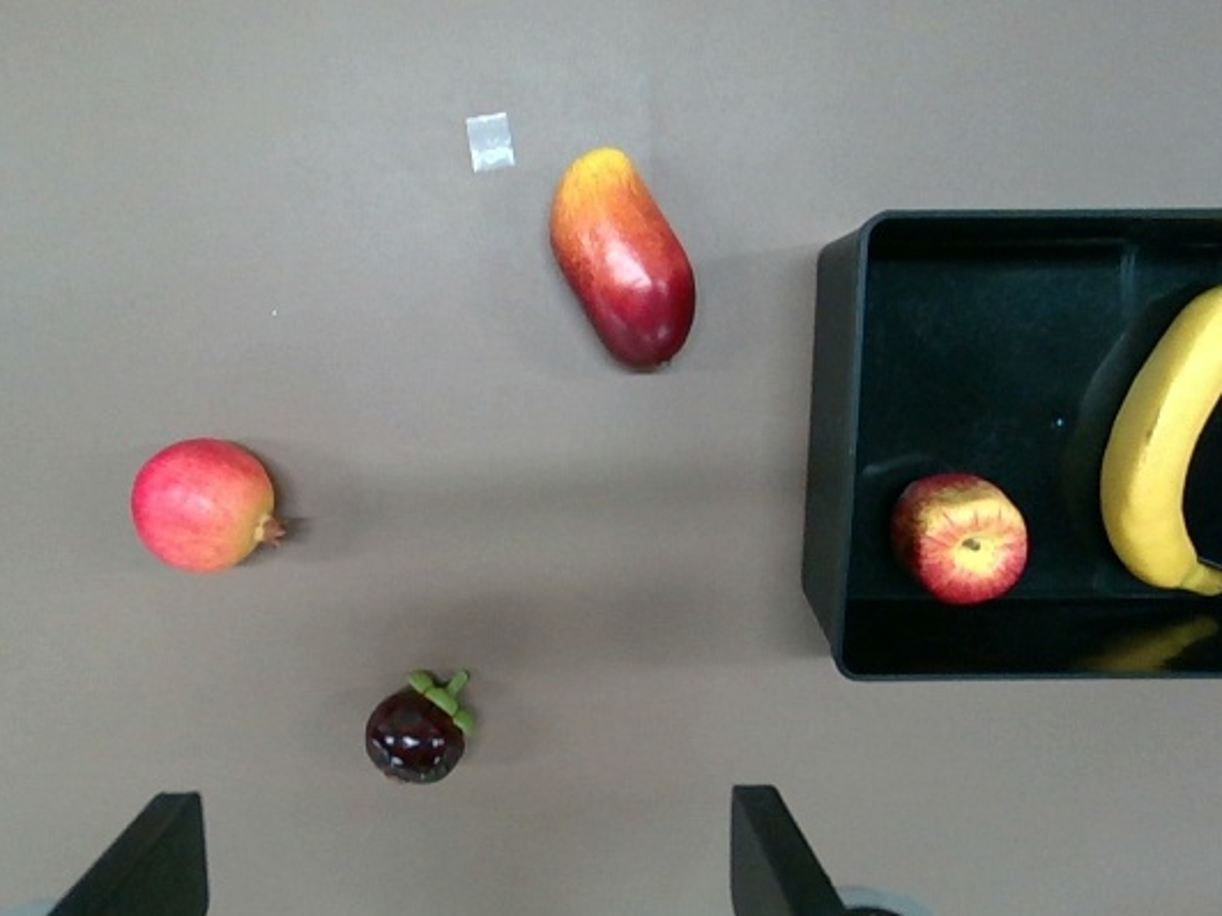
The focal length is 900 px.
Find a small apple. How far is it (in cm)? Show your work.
Pixel: (960, 532)
Endpoints: (909, 485), (1010, 585)
Size in pixels = sqrt((1010 - 909)^2 + (585 - 485)^2) = 142 px
Actual size ≈ 7.7 cm
Depth = focal length * actual size / size in pixels = 900 * 7.7 / 142 = 48.8 cm
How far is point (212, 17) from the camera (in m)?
0.498
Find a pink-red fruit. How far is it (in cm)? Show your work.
Pixel: (203, 498)
Endpoints: (141, 535), (265, 473)
Size in pixels = sqrt((265 - 141)^2 + (535 - 473)^2) = 139 px
Actual size ≈ 7.5 cm
Depth = focal length * actual size / size in pixels = 900 * 7.5 / 139 = 48.6 cm
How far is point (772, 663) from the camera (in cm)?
57.3
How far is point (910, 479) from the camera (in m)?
0.548
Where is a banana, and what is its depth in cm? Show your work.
Pixel: (1184, 376)
Endpoints: (1157, 584), (1191, 303)
Size in pixels = sqrt((1191 - 1157)^2 + (584 - 303)^2) = 283 px
Actual size ≈ 16.6 cm
Depth = focal length * actual size / size in pixels = 900 * 16.6 / 283 = 52.8 cm
